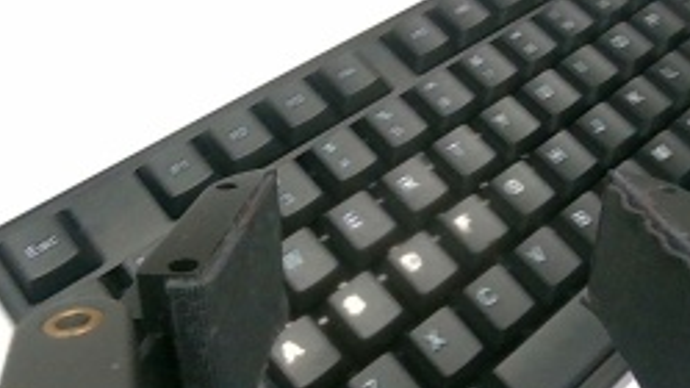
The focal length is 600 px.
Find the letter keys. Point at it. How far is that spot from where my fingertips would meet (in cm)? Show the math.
Where the fingertips would meet: at (426, 245), depth ~ 10.8 cm
Letter keys: at (408, 272), depth ~ 15.2 cm
Ahead = object depth - fingertip depth = 15.2 - 10.8 = 4.4 cm
Right of the fingertips ~ -0.2 cm
Down from the fingertips ~ 0.5 cm
Straight-line distance = sqrt(ahead**2 + right**2 + down**2) = sqrt(4.4**2 + (-0.2)**2 + 0.5**2) = 4.4 cm
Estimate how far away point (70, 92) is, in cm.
18.9
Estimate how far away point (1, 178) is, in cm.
17.2
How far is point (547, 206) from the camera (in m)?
0.168
